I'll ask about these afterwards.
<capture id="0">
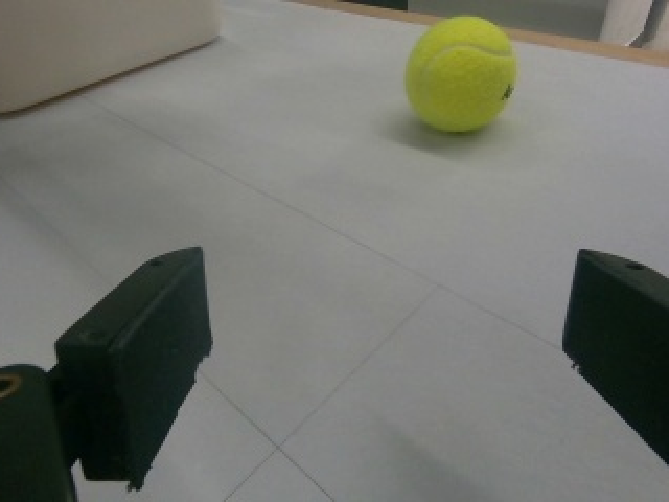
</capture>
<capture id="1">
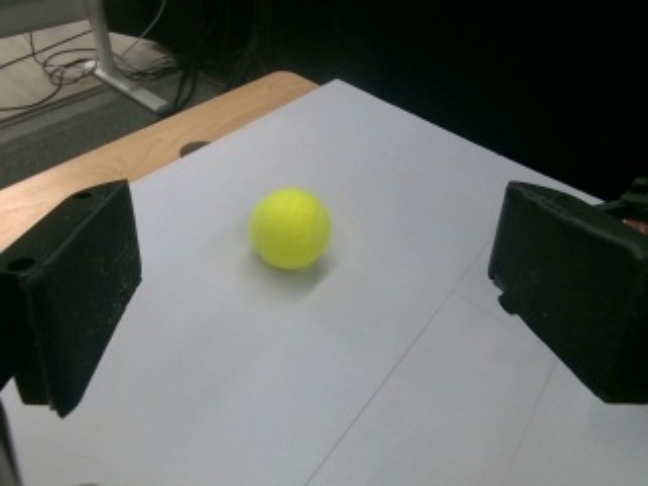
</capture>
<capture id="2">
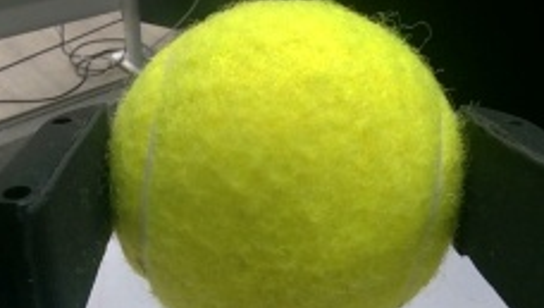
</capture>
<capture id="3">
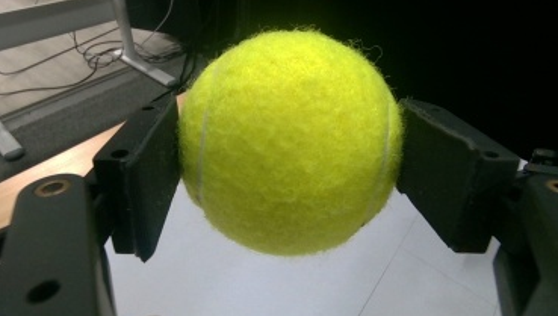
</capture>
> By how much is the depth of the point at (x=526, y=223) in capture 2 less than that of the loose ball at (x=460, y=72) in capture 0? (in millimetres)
161 mm.
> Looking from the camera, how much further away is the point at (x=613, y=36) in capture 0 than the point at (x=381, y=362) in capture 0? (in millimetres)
1272 mm.
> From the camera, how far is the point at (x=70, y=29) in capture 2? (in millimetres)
2436 mm.
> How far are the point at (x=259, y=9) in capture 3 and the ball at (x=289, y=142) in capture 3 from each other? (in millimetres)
1540 mm.
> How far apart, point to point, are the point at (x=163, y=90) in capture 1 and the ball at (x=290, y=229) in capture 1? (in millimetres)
1789 mm.
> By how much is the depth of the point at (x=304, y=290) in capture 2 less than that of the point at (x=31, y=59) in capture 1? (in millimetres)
1837 mm.
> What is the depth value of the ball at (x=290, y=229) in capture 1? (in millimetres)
335 mm.
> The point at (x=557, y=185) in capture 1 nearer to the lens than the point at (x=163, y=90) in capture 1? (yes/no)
Yes.
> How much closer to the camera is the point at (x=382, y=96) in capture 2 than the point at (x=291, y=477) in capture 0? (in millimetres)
68 mm.
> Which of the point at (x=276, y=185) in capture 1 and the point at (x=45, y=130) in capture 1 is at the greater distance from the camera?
The point at (x=45, y=130) in capture 1.
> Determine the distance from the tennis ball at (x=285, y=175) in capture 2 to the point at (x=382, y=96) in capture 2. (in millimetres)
18 mm.
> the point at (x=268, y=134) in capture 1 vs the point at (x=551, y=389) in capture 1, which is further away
The point at (x=268, y=134) in capture 1.
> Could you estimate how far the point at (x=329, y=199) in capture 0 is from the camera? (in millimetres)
247 mm.
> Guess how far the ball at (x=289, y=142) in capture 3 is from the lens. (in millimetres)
66 mm.
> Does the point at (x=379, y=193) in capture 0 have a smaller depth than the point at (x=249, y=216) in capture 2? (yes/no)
No.
